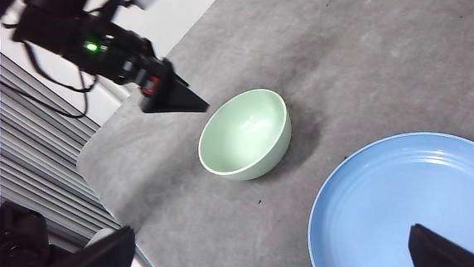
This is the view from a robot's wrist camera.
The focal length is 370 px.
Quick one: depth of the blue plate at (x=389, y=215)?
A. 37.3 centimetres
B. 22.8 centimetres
A
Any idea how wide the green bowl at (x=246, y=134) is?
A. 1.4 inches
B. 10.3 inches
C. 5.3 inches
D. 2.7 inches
C
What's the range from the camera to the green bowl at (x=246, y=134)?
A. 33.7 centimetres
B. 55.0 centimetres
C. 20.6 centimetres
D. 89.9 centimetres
B
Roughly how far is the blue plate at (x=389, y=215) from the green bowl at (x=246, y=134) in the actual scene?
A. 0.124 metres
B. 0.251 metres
B
